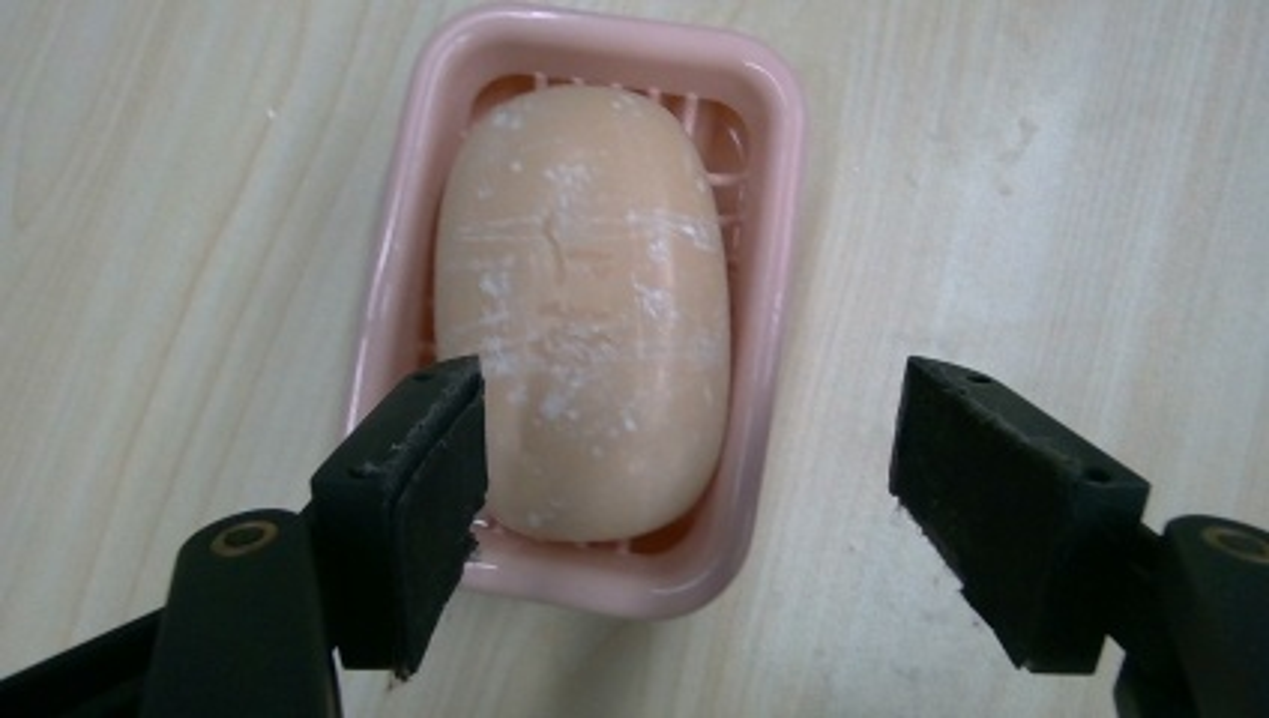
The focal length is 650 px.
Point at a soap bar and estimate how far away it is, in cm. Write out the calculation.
Location: (579, 246)
Endpoints: (582, 88), (582, 539)
Size in the image = 539 - 88 = 451 px
Real size ≈ 8.8 cm
Depth = focal length · real size / size in the image = 650 · 8.8 / 451 = 12.7 cm
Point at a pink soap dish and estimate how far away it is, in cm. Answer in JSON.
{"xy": [510, 49], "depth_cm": 14.6}
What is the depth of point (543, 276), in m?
0.12
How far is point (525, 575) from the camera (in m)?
0.13
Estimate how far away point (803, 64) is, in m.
0.17
